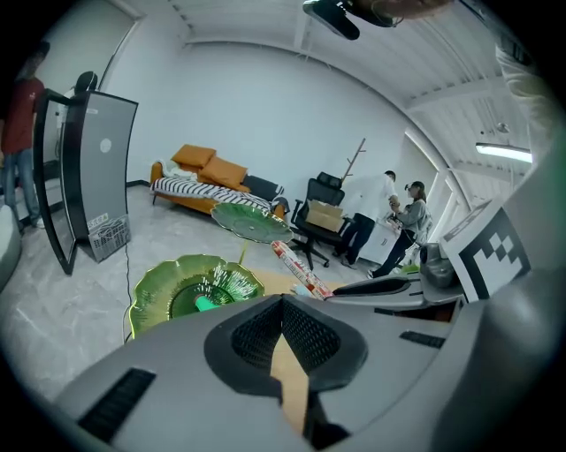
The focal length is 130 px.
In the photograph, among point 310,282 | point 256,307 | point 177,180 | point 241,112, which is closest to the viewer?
point 256,307

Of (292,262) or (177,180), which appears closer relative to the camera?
(292,262)

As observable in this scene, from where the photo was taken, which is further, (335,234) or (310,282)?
(335,234)

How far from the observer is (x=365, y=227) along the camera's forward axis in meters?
1.603

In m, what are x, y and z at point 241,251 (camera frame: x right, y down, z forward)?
(-0.409, 0.236, 1.314)

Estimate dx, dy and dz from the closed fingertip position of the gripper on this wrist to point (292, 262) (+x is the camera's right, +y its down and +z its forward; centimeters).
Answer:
(0.5, -0.8, 6.3)

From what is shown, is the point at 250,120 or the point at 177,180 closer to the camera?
the point at 177,180

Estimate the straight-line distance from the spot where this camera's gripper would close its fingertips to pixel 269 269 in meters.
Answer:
1.171

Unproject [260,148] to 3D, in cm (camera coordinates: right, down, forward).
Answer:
(-31.1, -112.3, 173.1)

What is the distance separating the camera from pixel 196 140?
1.607m

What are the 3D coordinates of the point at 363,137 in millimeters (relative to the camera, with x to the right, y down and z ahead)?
(1243, -1388, 1643)

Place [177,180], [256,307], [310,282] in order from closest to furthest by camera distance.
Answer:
[256,307] → [310,282] → [177,180]

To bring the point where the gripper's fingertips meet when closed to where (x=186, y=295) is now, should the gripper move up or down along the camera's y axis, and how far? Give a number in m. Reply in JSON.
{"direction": "down", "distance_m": 0.057}

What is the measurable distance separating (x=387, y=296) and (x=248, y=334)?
4.65 inches

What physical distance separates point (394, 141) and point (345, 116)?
3.225ft

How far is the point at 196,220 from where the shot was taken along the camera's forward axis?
1.488 metres

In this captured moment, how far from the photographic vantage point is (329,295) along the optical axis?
0.151 m

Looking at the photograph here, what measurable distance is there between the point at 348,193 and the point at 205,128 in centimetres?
233.8

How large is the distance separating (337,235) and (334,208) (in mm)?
282

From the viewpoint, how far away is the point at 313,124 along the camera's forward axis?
1.599 meters

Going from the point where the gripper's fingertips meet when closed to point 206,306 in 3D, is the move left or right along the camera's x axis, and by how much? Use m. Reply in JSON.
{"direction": "left", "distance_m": 0.114}

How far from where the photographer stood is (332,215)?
1377 mm

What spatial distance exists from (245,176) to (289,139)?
819 mm

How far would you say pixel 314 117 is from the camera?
1.564 metres

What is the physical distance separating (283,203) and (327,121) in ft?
4.711

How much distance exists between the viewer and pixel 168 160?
53.11 inches

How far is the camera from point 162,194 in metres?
1.285
